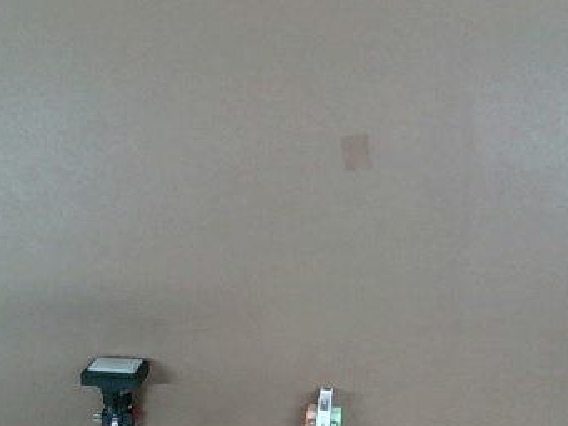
Find the depth of the point at 14,32. The depth is 58.0 cm.
How far back from the lens is the point at 488,135? 54.6 cm, roughly.
What is the true 3D distance from the point at 115,127 to the point at 483,318? That's roughly 35.9 cm.
